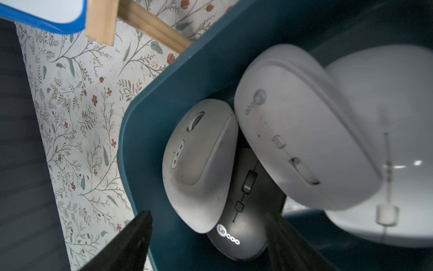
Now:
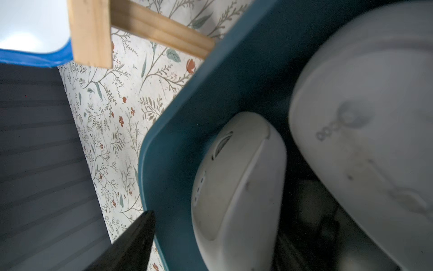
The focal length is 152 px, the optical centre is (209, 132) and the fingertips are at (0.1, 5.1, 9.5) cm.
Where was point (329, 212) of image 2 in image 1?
[252, 167]
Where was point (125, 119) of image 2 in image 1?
[99, 98]
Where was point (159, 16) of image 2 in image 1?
[149, 14]
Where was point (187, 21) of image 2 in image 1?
[172, 22]
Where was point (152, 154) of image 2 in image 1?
[132, 122]
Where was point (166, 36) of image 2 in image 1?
[154, 31]
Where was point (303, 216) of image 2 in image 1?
[239, 173]
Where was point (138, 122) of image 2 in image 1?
[114, 102]
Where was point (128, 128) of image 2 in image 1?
[102, 107]
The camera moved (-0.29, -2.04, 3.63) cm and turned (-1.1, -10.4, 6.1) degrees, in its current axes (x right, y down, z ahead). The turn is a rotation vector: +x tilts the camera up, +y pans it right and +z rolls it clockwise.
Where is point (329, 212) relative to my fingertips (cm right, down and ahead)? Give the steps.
Same point in image 1: (252, 167)
Lens distortion: small
With the camera's turn undone = (252, 167) rotated by (1.1, 10.4, -6.1) degrees = (287, 160)
Disparity in y = 160 − 212 = -52 px
Pixels from centre = 160 − 132 = 28 px
Depth = (focal length × move down − pixels from centre × move ahead) ÷ disparity = (152 × (-2.04) − 28 × 3.63) ÷ (-52) = (-310.08 − 101.64) ÷ (-52) = -411.72 ÷ (-52) = 7.9 cm
Right of the camera ≈ 6.3 cm
Down from the camera ≈ 3.9 cm
From the fingertips = (right, down, depth) − fingertips = (6.3, 3.9, 7.9) − (0.1, 5.1, 9.5) = (6.2, -1.2, -1.6) cm
Between the fingers? no
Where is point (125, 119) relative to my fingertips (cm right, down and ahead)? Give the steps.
Same point in image 1: (99, 98)
Lens distortion: small, but non-square pixels can throw off triangulation
Estimated depth ≈ 25.2 cm
Right of the camera ≈ -14.1 cm
Down from the camera ≈ -2.1 cm
From the fingertips = (right, down, depth) − fingertips = (-14.1, -2.1, 25.2) − (0.1, 5.1, 9.5) = (-14.2, -7.2, 15.7) cm
Between the fingers? no
